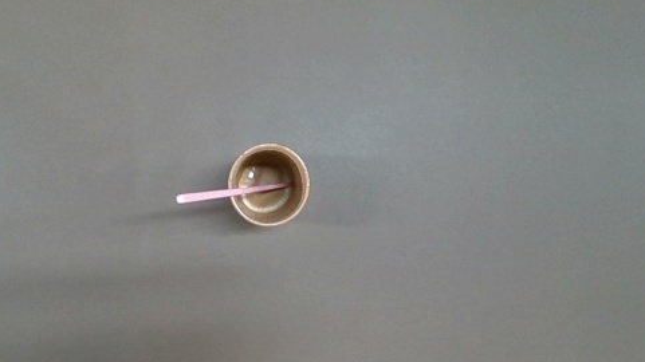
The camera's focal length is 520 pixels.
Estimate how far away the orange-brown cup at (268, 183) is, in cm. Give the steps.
True span ~ 9.1 cm
Edge pixels: (268, 144), (268, 225)
Span in the image = 225 - 144 = 81 px
Depth = focal length * true span / span in the image = 520 * 9.1 / 81 = 58.4 cm
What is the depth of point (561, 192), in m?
0.63
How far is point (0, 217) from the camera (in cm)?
63.2
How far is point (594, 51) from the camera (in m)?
0.61
